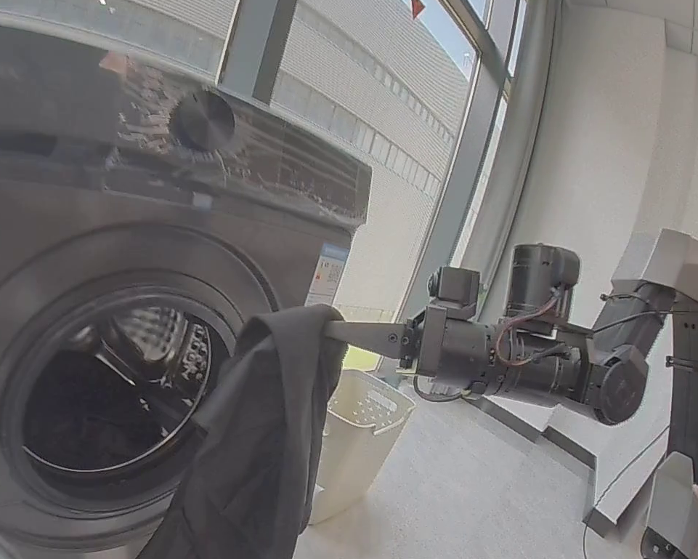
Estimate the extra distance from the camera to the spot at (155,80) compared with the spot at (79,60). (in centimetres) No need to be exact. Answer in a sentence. The depth of the spot at (155,80) exceeds that of the spot at (79,60) by 6 centimeters.
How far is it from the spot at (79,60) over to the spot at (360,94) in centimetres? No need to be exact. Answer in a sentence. The estimated distance from the spot at (360,94) to the spot at (79,60) is 131 centimeters.
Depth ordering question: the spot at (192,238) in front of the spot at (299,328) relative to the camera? No.
